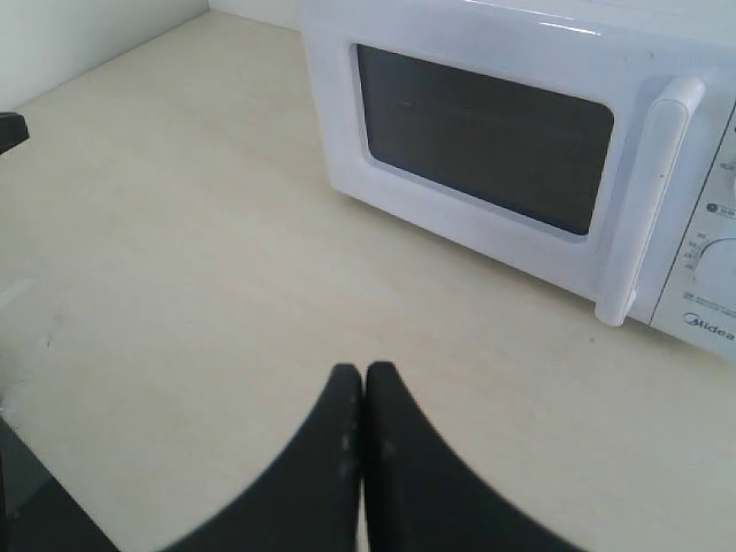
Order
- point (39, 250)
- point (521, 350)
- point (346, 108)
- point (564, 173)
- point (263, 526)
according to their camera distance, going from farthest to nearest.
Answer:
1. point (39, 250)
2. point (346, 108)
3. point (521, 350)
4. point (564, 173)
5. point (263, 526)

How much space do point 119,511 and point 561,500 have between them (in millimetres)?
322

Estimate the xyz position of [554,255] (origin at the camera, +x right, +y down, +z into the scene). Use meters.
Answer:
(0.163, 0.003, 0.490)

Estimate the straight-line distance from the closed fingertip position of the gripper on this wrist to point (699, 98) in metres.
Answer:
0.31

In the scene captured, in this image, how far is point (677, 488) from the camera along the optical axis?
0.39m

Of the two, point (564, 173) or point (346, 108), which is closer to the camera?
point (564, 173)

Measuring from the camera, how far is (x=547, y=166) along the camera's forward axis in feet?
1.46

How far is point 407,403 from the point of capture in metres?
0.10

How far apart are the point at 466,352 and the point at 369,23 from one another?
0.948 feet

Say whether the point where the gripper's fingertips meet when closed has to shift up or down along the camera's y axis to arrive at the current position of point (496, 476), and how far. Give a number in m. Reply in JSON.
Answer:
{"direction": "down", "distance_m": 0.131}

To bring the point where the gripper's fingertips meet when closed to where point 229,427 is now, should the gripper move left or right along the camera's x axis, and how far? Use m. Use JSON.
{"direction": "left", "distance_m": 0.112}

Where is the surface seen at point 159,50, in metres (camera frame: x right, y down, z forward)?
(-0.377, -0.369, 1.041)

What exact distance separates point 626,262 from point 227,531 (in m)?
0.39

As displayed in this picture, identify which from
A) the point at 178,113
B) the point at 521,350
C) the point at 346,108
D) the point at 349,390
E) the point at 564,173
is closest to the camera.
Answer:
the point at 349,390

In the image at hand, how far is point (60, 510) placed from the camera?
17.05 inches

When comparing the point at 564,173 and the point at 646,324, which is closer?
the point at 564,173

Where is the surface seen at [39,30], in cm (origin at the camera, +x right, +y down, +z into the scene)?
(-52.5, -35.7, 91.9)

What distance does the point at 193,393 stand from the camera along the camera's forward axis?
494 mm

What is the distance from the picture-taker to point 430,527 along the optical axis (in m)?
0.06

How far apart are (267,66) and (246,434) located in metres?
0.67

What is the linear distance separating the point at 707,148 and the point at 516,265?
8.13 inches

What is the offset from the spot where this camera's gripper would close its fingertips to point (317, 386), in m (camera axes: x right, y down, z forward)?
(-0.041, 0.083, 0.365)

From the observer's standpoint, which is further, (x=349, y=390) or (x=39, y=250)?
(x=39, y=250)

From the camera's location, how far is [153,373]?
1.691 feet

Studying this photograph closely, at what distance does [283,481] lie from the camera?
74 mm

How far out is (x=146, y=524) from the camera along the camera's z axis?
16.42 inches

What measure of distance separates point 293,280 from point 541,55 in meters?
0.32
